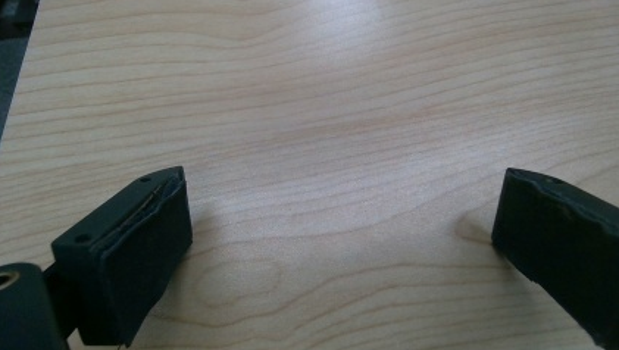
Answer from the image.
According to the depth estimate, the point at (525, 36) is 134 mm from the camera.
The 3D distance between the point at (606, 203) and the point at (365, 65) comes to 89 mm.
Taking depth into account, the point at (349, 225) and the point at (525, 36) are 114 mm apart.
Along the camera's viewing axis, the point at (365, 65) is 127 mm out.
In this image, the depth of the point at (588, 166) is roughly 109 mm.
